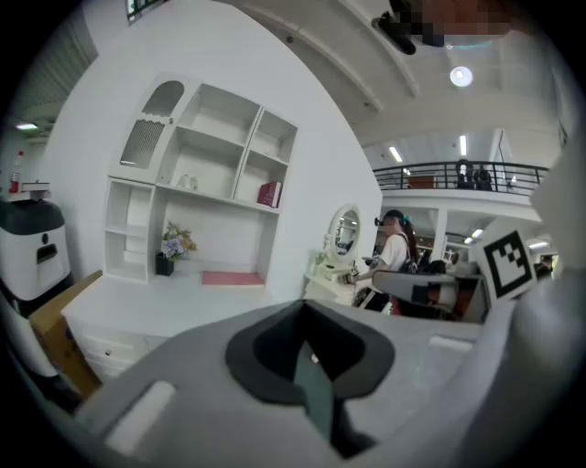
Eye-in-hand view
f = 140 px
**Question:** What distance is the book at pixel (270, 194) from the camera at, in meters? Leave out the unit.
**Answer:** 0.882

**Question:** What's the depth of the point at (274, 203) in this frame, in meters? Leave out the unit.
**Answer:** 0.876

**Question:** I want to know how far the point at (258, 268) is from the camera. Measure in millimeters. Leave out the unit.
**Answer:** 1053

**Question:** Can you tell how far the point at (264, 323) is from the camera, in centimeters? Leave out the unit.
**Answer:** 7.2

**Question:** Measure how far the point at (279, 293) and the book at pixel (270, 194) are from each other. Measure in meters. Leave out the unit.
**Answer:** 0.966

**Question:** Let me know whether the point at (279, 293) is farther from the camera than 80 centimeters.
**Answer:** Yep

